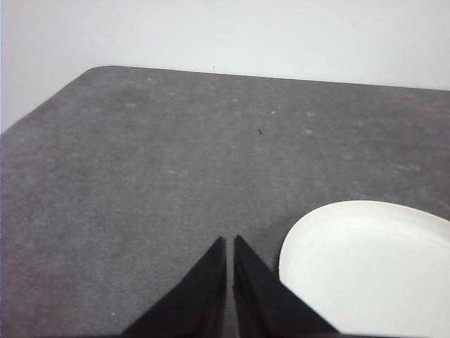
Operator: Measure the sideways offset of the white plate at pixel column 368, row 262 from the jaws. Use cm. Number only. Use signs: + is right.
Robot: 12
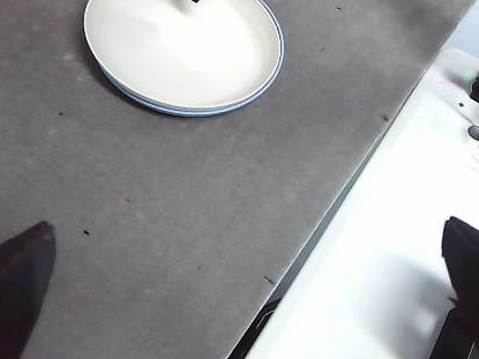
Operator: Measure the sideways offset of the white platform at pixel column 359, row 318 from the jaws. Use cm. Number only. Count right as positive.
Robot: 9
